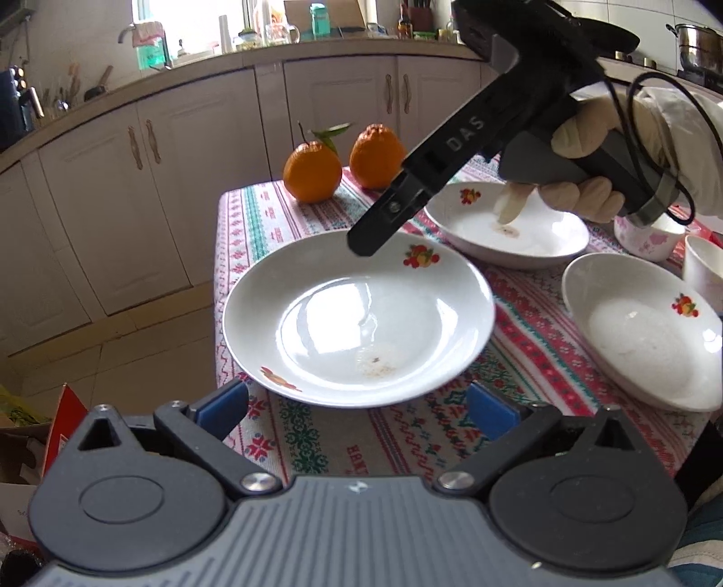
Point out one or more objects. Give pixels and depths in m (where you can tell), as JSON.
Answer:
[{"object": "patterned tablecloth", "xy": [533, 361], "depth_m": 0.202}, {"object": "white plate", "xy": [357, 315], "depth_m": 0.246}, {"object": "floral cup", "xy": [646, 234]}]

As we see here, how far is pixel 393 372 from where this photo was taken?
0.199 meters

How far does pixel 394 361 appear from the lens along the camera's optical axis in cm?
20.8

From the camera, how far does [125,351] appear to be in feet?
3.333

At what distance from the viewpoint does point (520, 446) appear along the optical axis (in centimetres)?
7.0

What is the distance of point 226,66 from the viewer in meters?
0.725

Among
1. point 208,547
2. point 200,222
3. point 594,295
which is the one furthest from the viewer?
point 200,222

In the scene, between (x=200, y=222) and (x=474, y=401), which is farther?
(x=200, y=222)

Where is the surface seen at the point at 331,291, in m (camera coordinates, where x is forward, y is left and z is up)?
(0.269, 0.021, 0.009)

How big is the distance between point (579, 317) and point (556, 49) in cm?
18.2

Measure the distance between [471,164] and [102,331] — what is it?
1.328 meters

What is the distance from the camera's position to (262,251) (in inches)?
13.22

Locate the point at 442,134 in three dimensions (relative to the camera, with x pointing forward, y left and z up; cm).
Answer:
(13.4, -3.8, 7.5)

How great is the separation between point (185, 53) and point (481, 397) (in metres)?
1.621

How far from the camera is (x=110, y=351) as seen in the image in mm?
1016

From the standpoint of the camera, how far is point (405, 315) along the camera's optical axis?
0.244 m

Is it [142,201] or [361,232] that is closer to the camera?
[361,232]

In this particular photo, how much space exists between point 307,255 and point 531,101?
20.3 centimetres
